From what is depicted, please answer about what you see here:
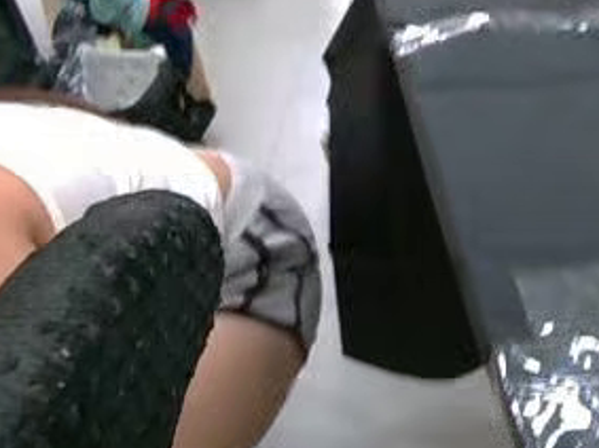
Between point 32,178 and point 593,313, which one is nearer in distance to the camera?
point 593,313

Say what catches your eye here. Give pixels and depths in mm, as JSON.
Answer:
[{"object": "black cloth", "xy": [443, 121], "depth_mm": 531}]

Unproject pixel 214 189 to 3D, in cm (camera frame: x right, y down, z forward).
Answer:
(-8.4, -3.8, 91.0)

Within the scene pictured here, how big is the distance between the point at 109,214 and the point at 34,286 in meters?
0.014

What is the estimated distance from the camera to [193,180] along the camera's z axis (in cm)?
88.6

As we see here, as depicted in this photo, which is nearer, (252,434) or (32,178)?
(32,178)

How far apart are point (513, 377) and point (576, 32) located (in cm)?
40.5

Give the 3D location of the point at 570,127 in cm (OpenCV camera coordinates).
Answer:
(16.5, -5.8, 50.2)

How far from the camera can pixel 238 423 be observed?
2.831ft

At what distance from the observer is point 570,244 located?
392 millimetres

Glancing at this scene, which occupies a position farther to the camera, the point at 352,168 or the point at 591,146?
the point at 352,168

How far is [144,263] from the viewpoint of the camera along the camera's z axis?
0.281 ft

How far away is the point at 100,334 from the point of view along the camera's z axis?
0.076 m

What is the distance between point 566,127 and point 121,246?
0.458 m

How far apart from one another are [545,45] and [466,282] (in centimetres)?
31.1

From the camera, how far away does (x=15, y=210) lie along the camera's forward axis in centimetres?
72.1

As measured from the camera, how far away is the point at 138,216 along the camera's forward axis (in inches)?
3.59

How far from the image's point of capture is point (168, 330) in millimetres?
90
